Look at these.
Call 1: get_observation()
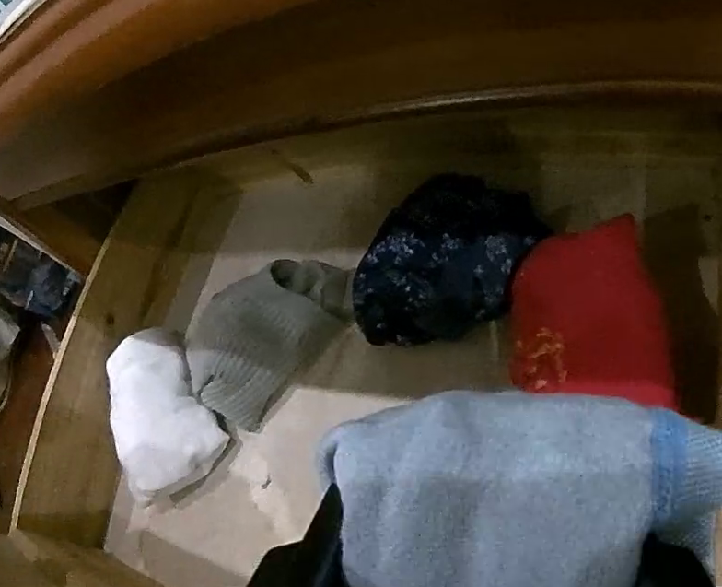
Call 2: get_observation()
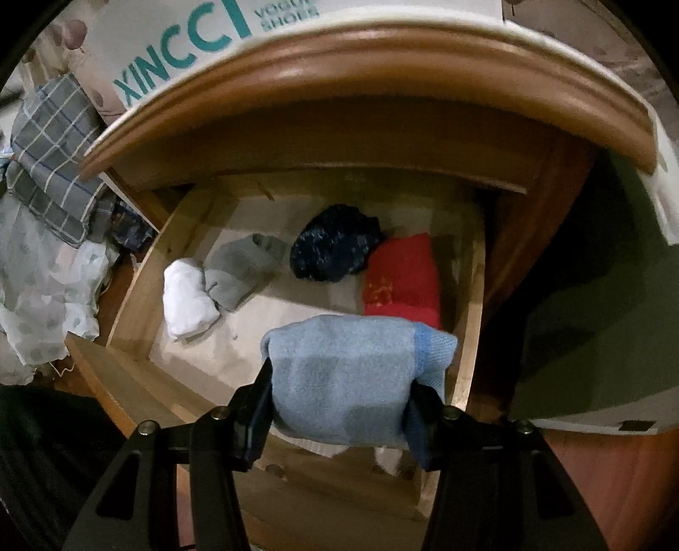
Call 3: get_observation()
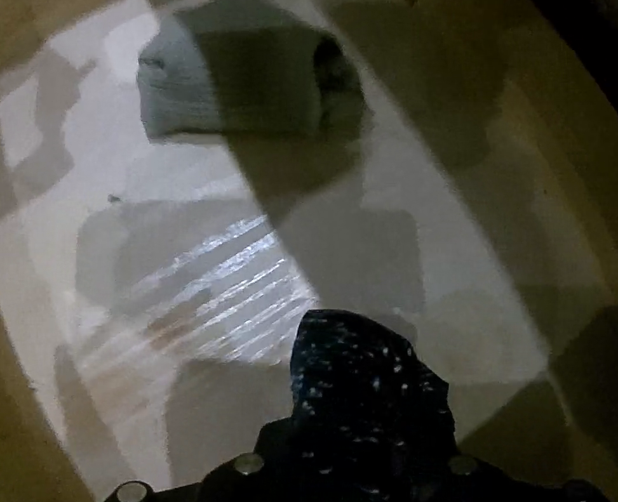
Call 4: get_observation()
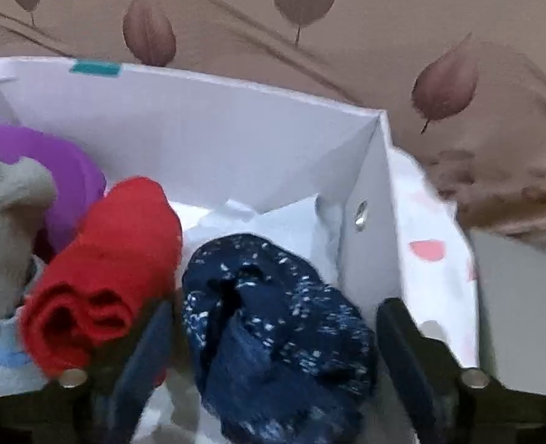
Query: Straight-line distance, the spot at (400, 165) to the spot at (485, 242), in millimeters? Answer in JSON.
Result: {"estimate_mm": 132}
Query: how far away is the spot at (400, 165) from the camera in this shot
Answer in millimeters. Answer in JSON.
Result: {"estimate_mm": 355}
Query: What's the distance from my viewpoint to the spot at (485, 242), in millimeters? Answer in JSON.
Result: {"estimate_mm": 363}
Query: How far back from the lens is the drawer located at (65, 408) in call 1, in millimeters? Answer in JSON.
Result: {"estimate_mm": 317}
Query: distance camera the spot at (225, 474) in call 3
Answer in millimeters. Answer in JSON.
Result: {"estimate_mm": 74}
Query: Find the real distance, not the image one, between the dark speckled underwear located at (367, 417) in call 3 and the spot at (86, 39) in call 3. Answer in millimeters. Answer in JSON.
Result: {"estimate_mm": 231}
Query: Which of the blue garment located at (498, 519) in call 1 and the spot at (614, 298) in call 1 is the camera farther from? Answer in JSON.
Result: {"estimate": "spot at (614, 298) in call 1"}
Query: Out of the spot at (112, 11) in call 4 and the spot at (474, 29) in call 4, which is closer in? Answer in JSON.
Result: {"estimate": "spot at (474, 29) in call 4"}
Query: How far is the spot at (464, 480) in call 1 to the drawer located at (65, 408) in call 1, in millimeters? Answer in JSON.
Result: {"estimate_mm": 306}
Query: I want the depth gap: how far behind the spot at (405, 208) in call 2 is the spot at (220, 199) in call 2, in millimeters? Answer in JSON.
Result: {"estimate_mm": 70}
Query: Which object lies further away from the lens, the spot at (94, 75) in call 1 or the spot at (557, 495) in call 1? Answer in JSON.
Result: {"estimate": "spot at (94, 75) in call 1"}
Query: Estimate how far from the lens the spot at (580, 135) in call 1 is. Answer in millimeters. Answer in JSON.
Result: {"estimate_mm": 271}
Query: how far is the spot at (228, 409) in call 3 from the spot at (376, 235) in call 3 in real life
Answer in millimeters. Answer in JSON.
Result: {"estimate_mm": 95}
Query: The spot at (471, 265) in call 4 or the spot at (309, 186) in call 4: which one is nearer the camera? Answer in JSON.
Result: {"estimate": "spot at (309, 186) in call 4"}
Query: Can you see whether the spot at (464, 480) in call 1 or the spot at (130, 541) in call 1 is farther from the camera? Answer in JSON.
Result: {"estimate": "spot at (130, 541) in call 1"}
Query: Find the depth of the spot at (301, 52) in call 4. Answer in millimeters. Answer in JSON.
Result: {"estimate_mm": 325}
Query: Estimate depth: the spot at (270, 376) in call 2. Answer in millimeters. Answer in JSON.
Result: {"estimate_mm": 99}
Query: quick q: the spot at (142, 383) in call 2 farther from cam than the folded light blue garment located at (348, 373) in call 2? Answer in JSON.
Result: {"estimate": true}
